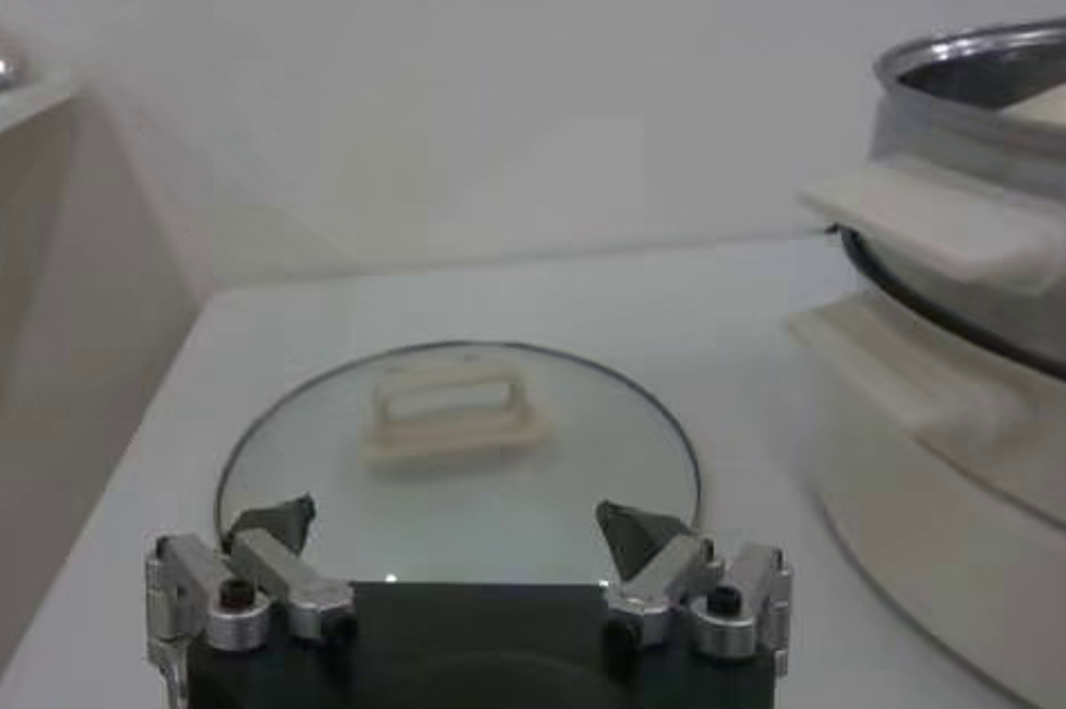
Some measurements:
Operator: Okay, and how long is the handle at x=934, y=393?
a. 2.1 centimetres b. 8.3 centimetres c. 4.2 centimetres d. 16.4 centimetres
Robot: b.
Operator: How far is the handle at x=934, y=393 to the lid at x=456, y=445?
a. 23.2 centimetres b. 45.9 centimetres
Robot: a.
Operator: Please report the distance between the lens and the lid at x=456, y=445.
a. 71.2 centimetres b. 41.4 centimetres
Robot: b.
